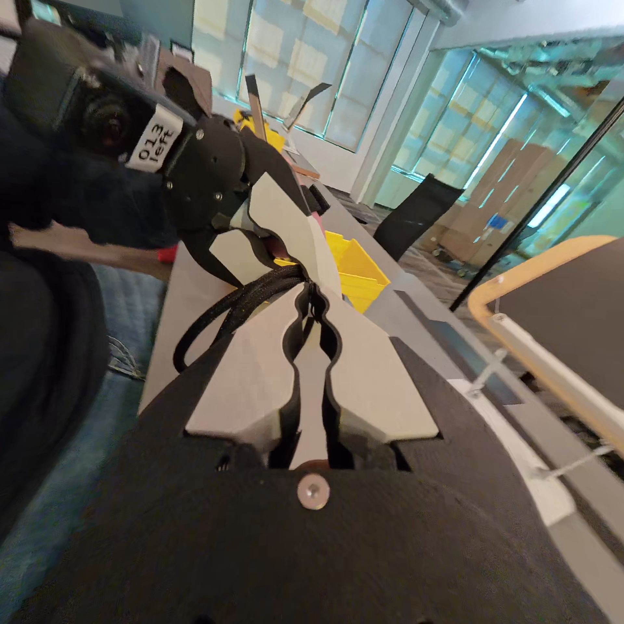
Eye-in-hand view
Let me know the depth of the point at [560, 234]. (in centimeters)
About 401 centimeters

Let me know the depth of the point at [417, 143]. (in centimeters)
About 481 centimeters

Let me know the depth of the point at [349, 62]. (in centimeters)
About 408 centimeters

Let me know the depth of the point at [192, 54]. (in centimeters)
About 225 centimeters

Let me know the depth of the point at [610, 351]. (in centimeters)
About 31 centimeters

